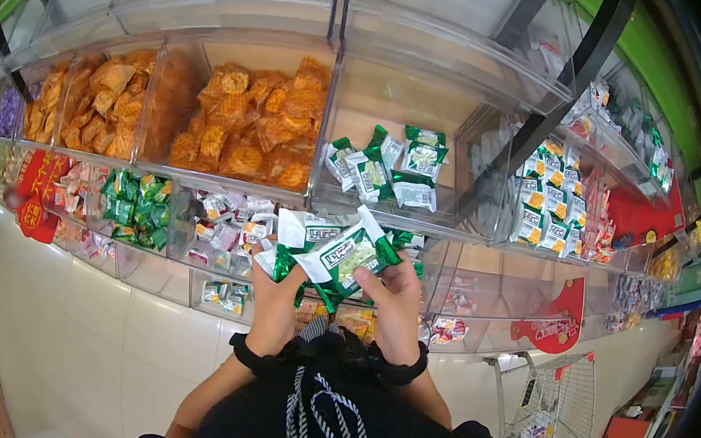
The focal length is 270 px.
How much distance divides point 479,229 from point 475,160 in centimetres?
16.2

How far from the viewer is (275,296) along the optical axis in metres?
0.264

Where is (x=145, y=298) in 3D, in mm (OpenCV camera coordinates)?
(-1053, 428, 1071)

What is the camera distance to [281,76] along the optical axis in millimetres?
470

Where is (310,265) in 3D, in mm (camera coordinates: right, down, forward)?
(-39, 46, 264)

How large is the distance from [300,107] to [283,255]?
276 millimetres

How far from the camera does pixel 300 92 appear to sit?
1.483ft

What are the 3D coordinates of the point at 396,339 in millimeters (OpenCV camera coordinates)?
(51, 128, 267)

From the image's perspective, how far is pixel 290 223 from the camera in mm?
272

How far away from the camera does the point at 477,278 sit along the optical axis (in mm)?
855

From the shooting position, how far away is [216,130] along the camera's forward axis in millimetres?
406

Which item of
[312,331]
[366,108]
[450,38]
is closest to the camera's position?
[450,38]

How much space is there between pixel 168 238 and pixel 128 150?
22.3 cm

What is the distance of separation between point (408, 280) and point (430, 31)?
26.1 centimetres

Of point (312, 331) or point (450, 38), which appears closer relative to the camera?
point (450, 38)

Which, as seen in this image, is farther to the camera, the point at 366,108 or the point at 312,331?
the point at 366,108

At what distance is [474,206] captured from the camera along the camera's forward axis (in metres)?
0.533

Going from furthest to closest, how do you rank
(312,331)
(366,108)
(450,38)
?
(366,108) > (312,331) > (450,38)

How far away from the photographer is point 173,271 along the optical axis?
82.1 centimetres

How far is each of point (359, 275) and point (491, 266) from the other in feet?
2.176

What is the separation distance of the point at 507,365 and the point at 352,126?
1705 millimetres

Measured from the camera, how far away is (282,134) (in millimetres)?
450
